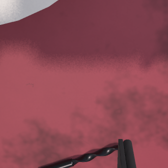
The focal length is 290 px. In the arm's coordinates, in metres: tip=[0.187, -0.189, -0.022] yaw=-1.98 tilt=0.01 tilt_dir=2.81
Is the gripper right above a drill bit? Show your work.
Drill bit: pixel (83, 158)
Going straight down, the gripper lands at: (43, 88)
Gap right in the image ≈ 0.025 m
Gap up in the image ≈ -0.050 m
Image right, in the arm's axes = (cos(yaw), sin(yaw)) = (cos(-1.98), sin(-1.98)) = (-0.398, -0.917)
Image up, in the arm's axes = (-sin(yaw), cos(yaw)) = (0.917, -0.398)
Move = gap right × image right + gap up × image up = 0.025 × (-0.398, -0.917) + (-0.050) × (0.917, -0.398) = (-0.056, -0.003) m
Goal = tip + move = (0.187, -0.189) + (-0.056, -0.003) = (0.131, -0.192) m
Length of the move = √((-0.056)² + (-0.003)²) = 0.056 m
Lined up (within 0.02 m)? 0.056 ≥ 0.02, so no
